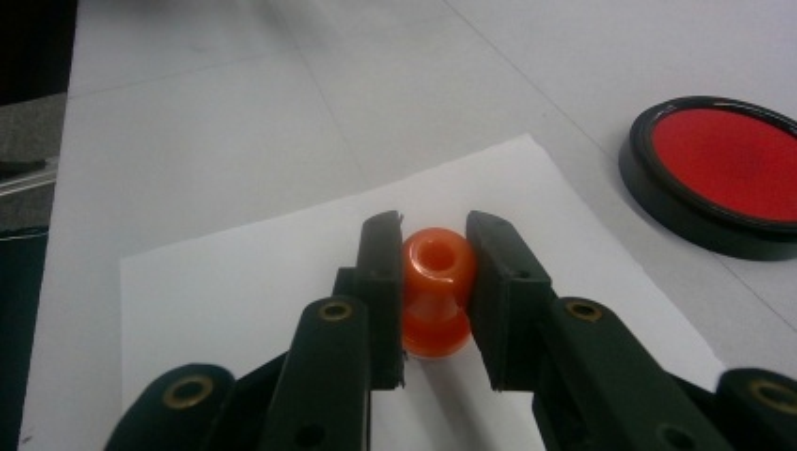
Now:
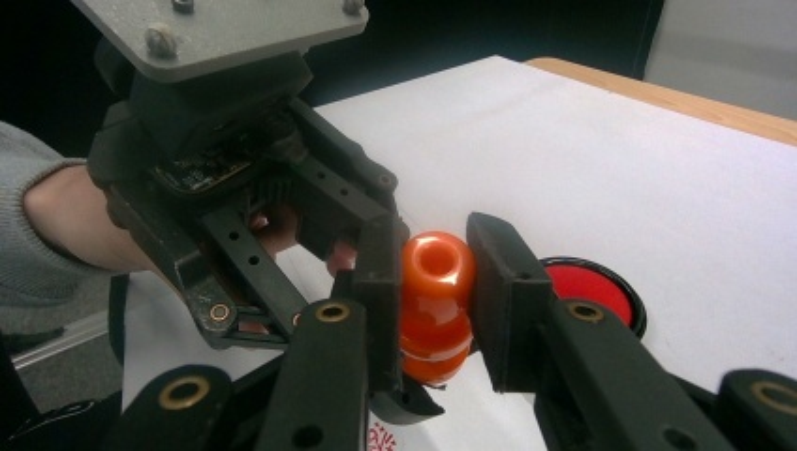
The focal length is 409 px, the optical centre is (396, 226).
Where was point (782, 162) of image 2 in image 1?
out of view
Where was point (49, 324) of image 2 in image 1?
[30, 155]
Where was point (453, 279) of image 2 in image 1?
moved
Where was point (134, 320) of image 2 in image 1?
[75, 114]
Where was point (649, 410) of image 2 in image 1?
on the gripper
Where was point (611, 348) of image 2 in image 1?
on the gripper
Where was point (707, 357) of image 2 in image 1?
out of view
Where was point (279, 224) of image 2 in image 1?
out of view
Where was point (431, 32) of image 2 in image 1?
out of view
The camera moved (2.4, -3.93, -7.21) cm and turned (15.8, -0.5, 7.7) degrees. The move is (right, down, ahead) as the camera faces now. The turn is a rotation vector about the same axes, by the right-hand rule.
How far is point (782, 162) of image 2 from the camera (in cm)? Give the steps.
Match in image 1: out of view, so can't triangulate
Depth by eye: about 31.0 cm
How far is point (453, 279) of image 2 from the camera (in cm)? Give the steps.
Match in image 1: it moved, so can't triangulate
Depth by eye: about 8.7 cm
